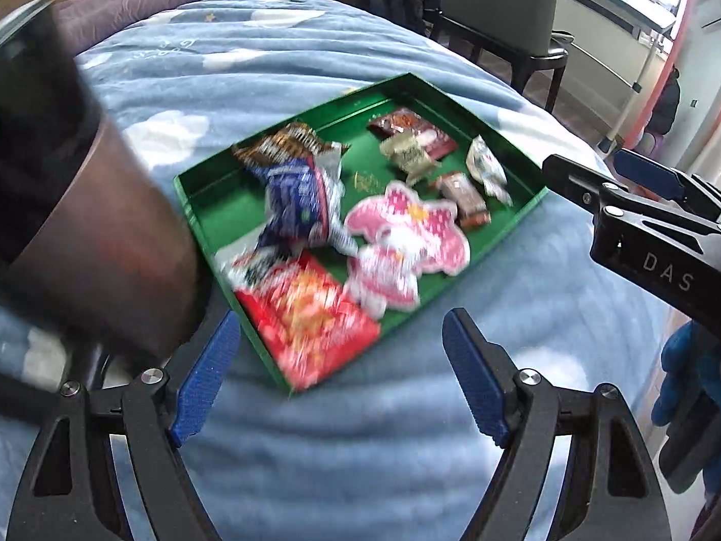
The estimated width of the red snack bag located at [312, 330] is 0.062 m.
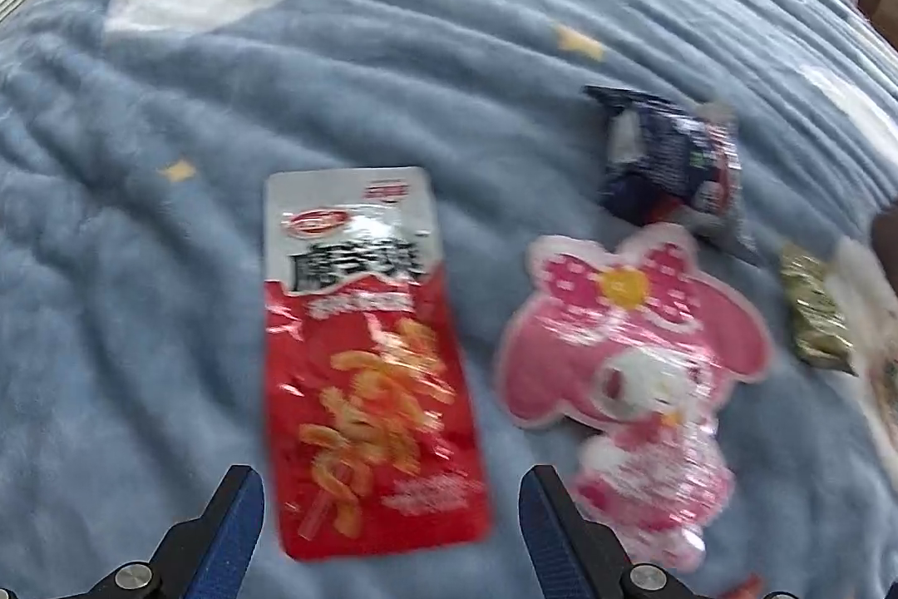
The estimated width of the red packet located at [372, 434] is 0.061 m.
